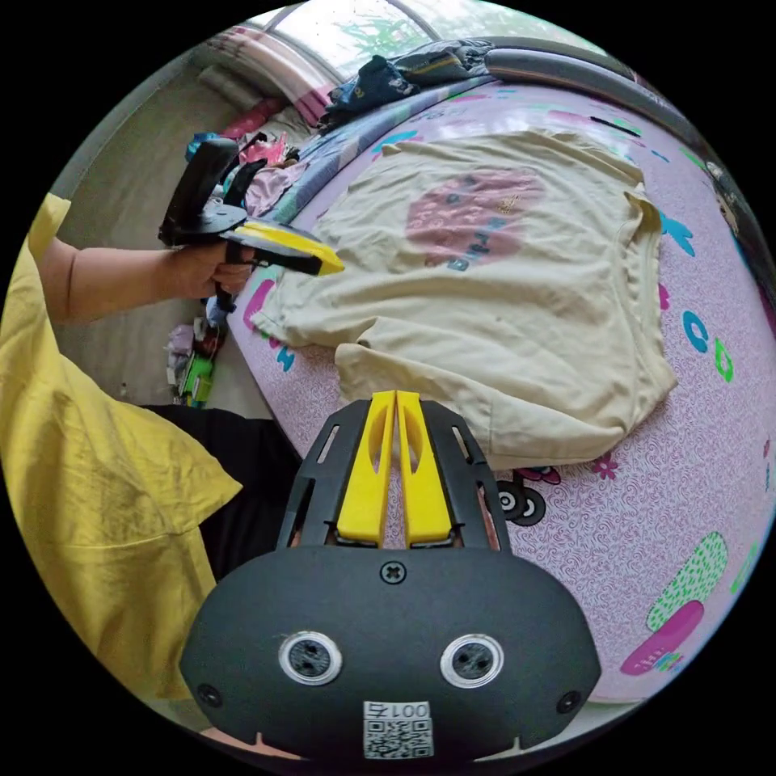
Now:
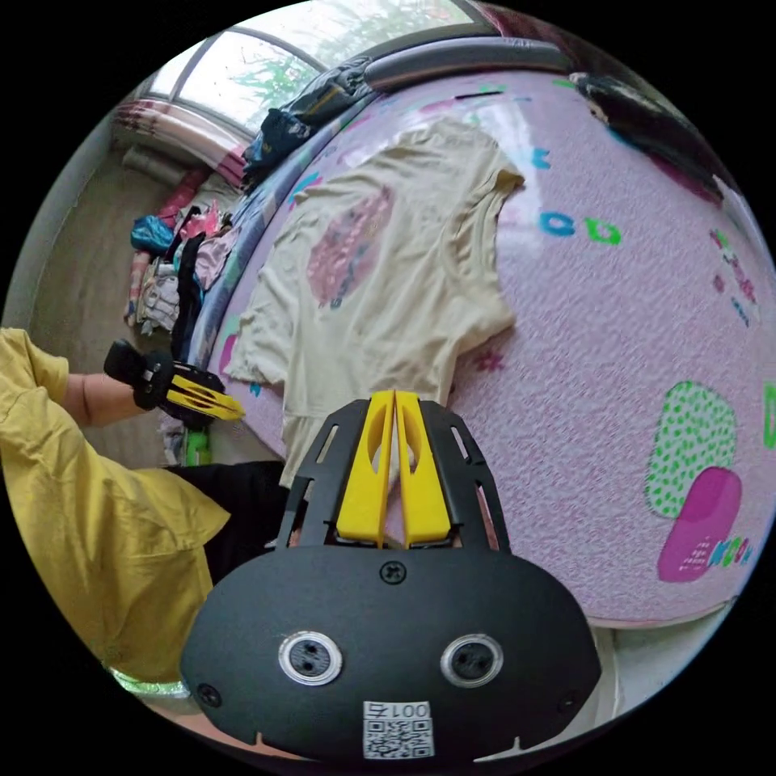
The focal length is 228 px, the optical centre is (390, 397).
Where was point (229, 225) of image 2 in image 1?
[296, 159]
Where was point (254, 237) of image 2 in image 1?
[322, 177]
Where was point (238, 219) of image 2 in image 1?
[307, 155]
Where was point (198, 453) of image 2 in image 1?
[199, 380]
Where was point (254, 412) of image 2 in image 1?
[279, 387]
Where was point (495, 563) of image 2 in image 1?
on the gripper
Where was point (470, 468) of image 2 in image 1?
on the gripper
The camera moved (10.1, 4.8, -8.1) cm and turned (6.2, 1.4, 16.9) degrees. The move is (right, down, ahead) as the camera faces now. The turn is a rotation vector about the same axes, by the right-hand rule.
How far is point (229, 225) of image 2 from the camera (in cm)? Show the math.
In image 1: (296, 159)
Lens distortion: too large to triangulate
Estimated depth ≈ 82.5 cm
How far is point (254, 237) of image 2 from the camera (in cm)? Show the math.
In image 1: (322, 177)
Lens distortion: too large to triangulate
Estimated depth ≈ 68.0 cm
